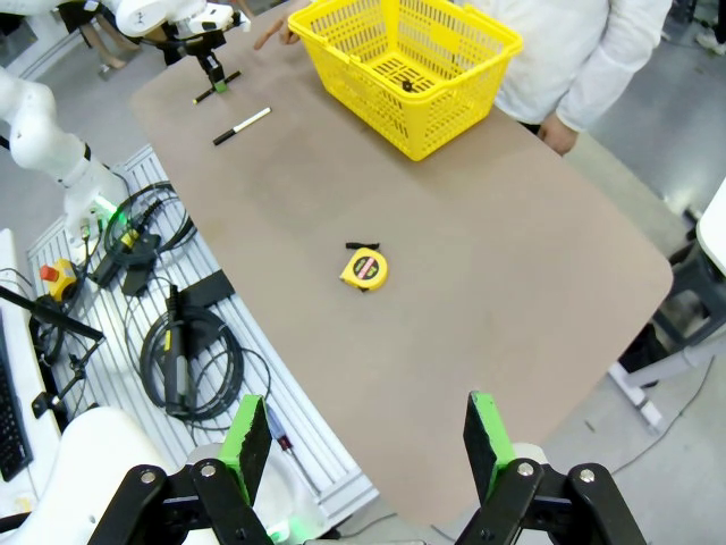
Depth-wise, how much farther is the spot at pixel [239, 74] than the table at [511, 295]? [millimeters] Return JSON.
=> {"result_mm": 363}
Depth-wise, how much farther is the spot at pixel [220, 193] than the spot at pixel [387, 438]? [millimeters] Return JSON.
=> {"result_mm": 247}
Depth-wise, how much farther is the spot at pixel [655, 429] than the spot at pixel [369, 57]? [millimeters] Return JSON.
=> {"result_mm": 435}
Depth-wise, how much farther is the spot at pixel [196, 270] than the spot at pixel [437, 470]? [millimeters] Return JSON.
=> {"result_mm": 392}
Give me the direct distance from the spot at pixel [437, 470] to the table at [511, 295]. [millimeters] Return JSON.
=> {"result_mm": 266}
